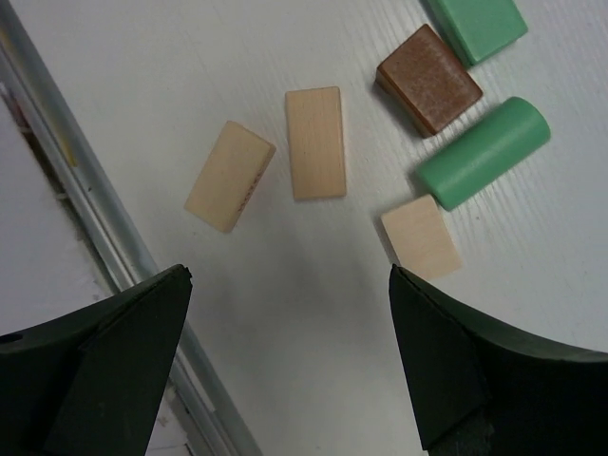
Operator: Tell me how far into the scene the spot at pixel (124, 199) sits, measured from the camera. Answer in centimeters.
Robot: 24.5
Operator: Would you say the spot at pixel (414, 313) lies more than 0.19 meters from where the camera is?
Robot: no
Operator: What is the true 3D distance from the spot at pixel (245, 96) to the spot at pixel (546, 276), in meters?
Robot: 0.204
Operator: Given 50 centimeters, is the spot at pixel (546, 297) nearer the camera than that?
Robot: yes
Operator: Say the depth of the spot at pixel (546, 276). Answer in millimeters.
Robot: 212
